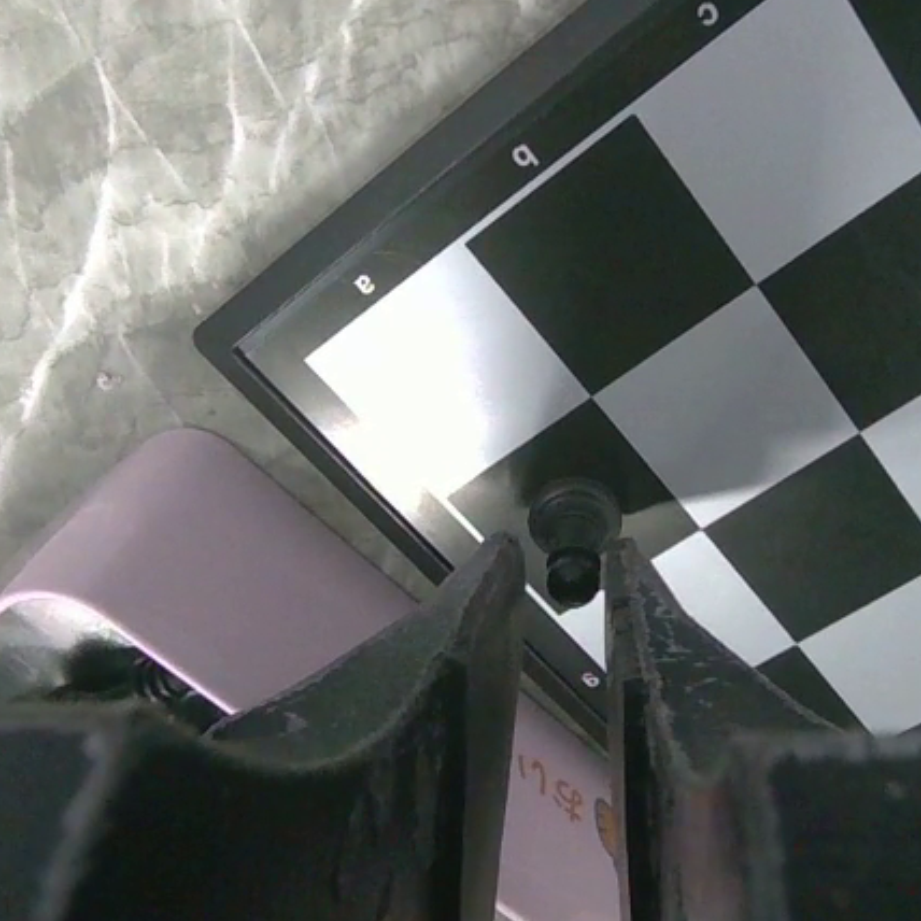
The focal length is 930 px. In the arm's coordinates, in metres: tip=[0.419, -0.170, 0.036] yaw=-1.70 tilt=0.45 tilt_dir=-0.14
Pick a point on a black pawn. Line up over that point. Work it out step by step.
Black pawn: pixel (575, 517)
Where the gripper would land: (564, 545)
Gap right in the image ≈ 0.002 m
Gap up in the image ≈ 0.001 m
Image right, in the arm's axes = (cos(yaw), sin(yaw)) = (cos(-1.70), sin(-1.70)) = (-0.129, -0.992)
Image up, in the arm's axes = (-sin(yaw), cos(yaw)) = (0.992, -0.129)
Move = gap right × image right + gap up × image up = 0.002 × (-0.129, -0.992) + 0.001 × (0.992, -0.129) = (0.001, -0.002) m
Target = tip + move = (0.419, -0.170) + (0.001, -0.002) = (0.420, -0.172) m
Distance to move = √(0.001² + (-0.002)²) = 0.002 m
Lined up already (within 0.02 m)? 0.002 < 0.02, so yes
